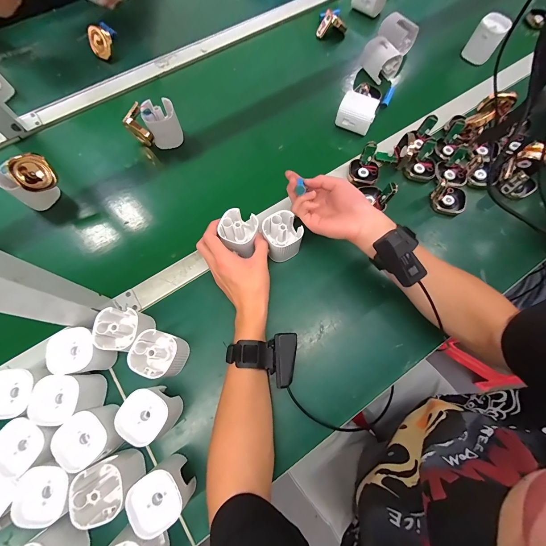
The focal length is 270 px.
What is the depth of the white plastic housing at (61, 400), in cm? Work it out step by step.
Endpoints: (28, 401), (105, 399)
Real size ≈ 9.7 cm
Apparent size = √((105 − 28)² + (401 − 399)²) = 77 px
Depth = focal length × real size ÷ apparent size = 270 × 9.7 ÷ 77 = 34.0 cm
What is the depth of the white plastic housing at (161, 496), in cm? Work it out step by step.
Endpoints: (132, 529), (195, 477)
Real size ≈ 9.6 cm
Apparent size = √((195 − 132)² + (529 − 477)²) = 82 px
Depth = focal length × real size ÷ apparent size = 270 × 9.6 ÷ 82 = 31.6 cm
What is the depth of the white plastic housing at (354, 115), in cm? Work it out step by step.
Endpoints: (363, 94), (349, 131)
Real size ≈ 7.4 cm
Apparent size = √((363 − 349)² + (131 − 94)²) = 40 px
Depth = focal length × real size ÷ apparent size = 270 × 7.4 ÷ 40 = 50.0 cm
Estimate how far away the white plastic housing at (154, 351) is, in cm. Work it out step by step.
Endpoints: (127, 355), (189, 354)
Real size ≈ 8.3 cm
Apparent size = √((189 − 127)² + (355 − 354)²) = 62 px
Depth = focal length × real size ÷ apparent size = 270 × 8.3 ÷ 62 = 36.1 cm
